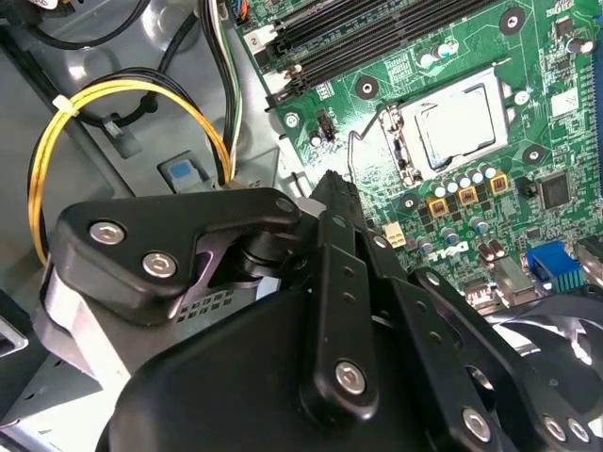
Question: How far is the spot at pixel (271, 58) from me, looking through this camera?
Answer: 17.6 centimetres

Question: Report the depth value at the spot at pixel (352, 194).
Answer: 15.9 centimetres

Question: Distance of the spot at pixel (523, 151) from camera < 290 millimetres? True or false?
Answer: true

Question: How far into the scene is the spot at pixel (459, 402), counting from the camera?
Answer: 7.1 centimetres

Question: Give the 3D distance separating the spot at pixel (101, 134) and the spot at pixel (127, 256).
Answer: 18.0 centimetres

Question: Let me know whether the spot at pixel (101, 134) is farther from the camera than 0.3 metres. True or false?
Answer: false

